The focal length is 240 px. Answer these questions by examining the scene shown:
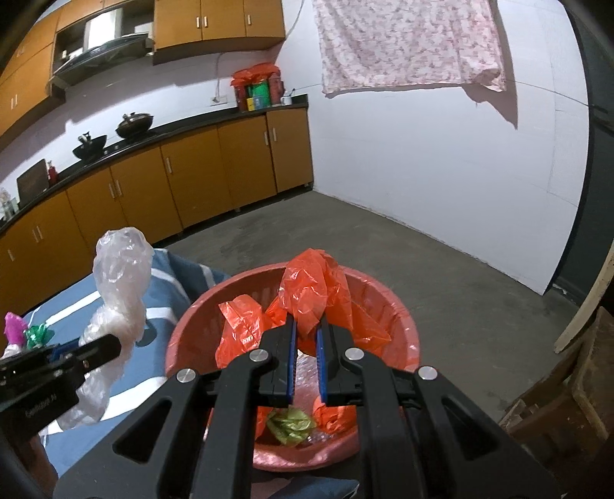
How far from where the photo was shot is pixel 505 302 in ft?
2.520

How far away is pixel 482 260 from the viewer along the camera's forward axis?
1.015 m

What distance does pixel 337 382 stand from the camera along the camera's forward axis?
64mm

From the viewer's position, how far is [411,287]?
95.9 centimetres

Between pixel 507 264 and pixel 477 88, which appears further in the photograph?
pixel 507 264

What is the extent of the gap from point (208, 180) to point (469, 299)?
5.591 feet

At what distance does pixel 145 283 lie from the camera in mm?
156

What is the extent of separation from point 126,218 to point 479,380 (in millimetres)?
2028

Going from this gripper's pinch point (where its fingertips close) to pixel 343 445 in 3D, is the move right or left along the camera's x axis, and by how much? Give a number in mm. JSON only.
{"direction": "right", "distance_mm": 26}

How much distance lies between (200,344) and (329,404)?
0.855 feet

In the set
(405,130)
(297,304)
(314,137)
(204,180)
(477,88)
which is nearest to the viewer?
(297,304)

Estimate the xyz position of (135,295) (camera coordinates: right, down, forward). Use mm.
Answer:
(-133, 34, 146)

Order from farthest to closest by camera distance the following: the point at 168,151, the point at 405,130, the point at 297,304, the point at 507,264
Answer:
the point at 168,151
the point at 405,130
the point at 507,264
the point at 297,304

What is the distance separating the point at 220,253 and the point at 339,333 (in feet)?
4.547

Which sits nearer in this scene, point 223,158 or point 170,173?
point 170,173

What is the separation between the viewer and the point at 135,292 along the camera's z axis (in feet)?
0.477

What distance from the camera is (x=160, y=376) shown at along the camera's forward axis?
190 mm

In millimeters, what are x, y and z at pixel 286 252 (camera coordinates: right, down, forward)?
(-116, 9, 1305)

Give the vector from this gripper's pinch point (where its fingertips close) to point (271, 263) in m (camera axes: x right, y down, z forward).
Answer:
(-0.186, 0.026, 1.109)

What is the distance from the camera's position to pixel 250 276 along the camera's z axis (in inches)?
13.34

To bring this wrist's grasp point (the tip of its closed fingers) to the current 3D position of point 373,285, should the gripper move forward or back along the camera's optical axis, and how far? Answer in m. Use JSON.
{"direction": "forward", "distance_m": 0.167}

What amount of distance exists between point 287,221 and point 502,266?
137.7cm

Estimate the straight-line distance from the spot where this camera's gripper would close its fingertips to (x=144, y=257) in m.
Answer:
0.129

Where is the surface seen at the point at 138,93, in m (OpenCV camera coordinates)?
(-1.413, -1.320, 1.263)

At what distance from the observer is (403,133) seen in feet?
3.686

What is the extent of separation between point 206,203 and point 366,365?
1.724m

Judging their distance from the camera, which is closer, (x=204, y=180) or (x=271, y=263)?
(x=271, y=263)
